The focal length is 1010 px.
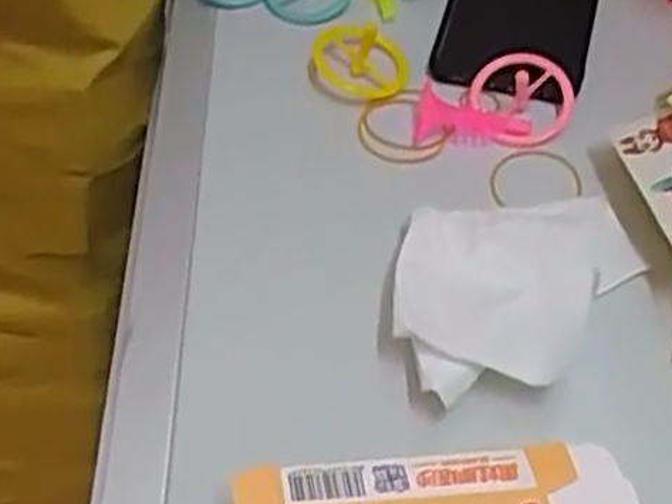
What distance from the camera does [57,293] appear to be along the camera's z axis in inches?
24.81

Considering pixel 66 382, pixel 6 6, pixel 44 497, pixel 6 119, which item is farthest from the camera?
pixel 44 497

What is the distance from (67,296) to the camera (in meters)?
0.631

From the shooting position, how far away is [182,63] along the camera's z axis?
55.2cm

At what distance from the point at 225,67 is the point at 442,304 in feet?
0.655

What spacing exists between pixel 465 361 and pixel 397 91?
16.8 centimetres

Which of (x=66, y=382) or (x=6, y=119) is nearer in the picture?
(x=6, y=119)

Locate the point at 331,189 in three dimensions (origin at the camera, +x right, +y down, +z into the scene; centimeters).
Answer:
(-0.2, -3.0, 48.9)

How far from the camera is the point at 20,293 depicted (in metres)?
0.632

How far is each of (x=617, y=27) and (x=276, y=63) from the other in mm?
183

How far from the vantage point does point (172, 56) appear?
0.562 metres

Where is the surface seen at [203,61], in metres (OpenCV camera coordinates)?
(-0.071, -0.102, 0.540)

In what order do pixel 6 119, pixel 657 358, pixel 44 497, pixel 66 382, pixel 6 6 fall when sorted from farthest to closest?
pixel 44 497 > pixel 66 382 > pixel 6 119 > pixel 6 6 > pixel 657 358

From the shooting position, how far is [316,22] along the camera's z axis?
542 millimetres

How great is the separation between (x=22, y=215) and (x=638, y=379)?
0.357 m

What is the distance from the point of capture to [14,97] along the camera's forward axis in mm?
524

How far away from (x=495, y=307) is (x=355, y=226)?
0.103 meters

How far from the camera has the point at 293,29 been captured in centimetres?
54.4

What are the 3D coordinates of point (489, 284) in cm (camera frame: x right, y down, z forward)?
(6.3, 1.3, 41.6)

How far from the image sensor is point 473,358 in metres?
0.398

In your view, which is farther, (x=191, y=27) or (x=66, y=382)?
(x=66, y=382)

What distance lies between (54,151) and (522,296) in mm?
275

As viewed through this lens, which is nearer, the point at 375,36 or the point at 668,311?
the point at 668,311
